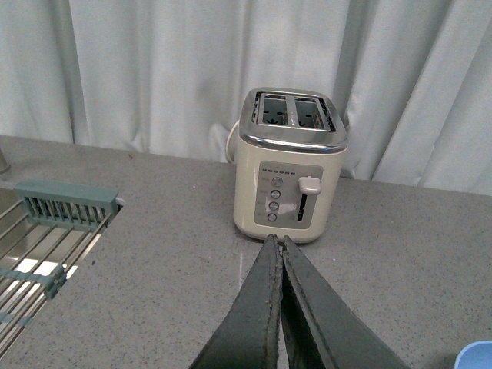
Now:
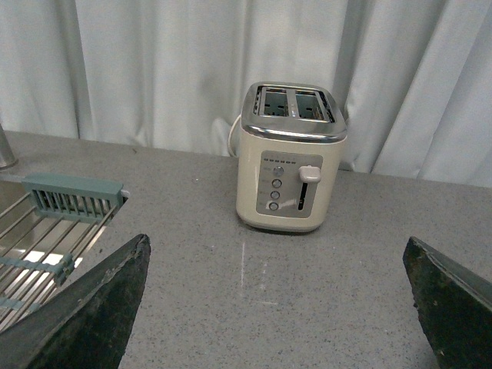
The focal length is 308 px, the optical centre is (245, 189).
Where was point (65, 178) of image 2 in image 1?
[59, 185]
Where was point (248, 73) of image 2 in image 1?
[247, 78]
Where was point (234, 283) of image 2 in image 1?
[230, 297]
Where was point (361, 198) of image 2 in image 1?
[361, 207]
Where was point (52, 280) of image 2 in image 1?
[43, 292]
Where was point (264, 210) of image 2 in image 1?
[262, 221]
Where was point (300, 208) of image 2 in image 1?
[299, 219]
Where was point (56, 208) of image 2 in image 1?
[49, 216]
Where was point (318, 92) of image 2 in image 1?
[318, 99]
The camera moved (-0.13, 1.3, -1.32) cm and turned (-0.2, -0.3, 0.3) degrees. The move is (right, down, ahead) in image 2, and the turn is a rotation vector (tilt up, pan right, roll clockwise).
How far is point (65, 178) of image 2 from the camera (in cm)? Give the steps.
Match in image 1: (59, 185)
Lens distortion: small
Without the rotation = (59, 185) rotated by (0.2, 0.3, -0.3) degrees = (61, 185)
Parallax in y = 185 − 178 = 7 px, too small to triangulate
Depth by eye ≈ 58.7 cm
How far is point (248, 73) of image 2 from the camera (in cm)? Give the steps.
Match in image 1: (247, 78)
Lens distortion: small
Without the rotation = (247, 78) rotated by (0.2, 0.3, -0.3) degrees = (248, 77)
Parallax in y = 77 − 73 = 4 px, too small to triangulate
Depth by eye ≈ 60.5 cm
